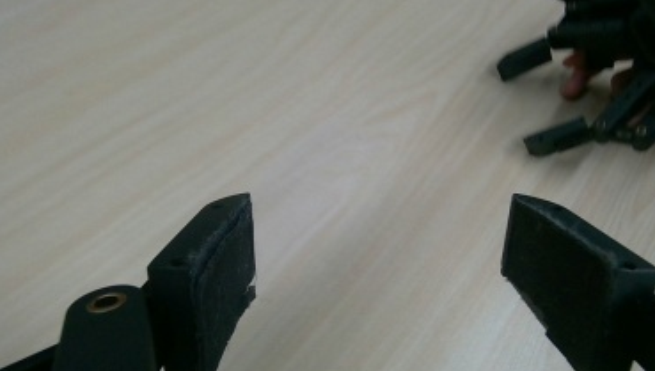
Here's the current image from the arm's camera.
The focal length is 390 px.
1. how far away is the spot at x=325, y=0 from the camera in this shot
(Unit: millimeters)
About 352 mm from the camera.
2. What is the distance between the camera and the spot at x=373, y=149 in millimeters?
Depth: 274 mm.
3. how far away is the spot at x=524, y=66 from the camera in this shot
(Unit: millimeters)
The depth is 308 mm.
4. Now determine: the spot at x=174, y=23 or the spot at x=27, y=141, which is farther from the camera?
The spot at x=174, y=23 is deeper.
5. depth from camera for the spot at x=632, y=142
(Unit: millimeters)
It's 236 mm away.
